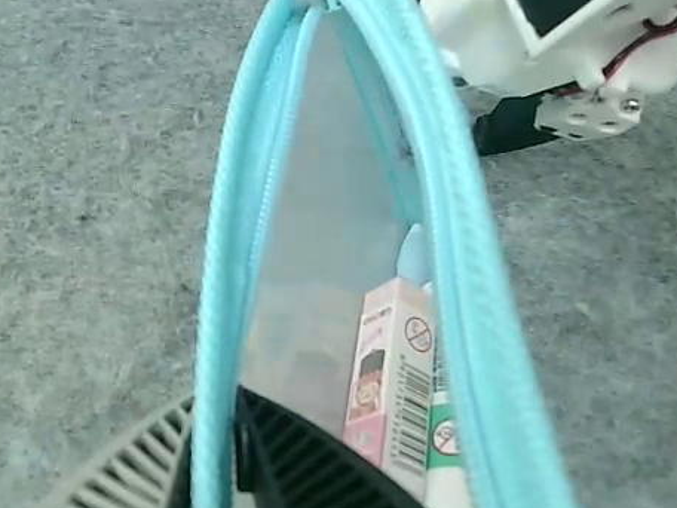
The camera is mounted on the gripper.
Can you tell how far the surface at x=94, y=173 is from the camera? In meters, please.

0.220 m

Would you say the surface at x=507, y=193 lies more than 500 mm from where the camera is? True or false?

false

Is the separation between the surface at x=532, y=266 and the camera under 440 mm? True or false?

true

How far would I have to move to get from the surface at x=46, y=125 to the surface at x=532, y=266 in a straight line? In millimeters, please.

168 mm

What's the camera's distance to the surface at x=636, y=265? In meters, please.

0.217 m

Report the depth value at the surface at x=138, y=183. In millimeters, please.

219 mm

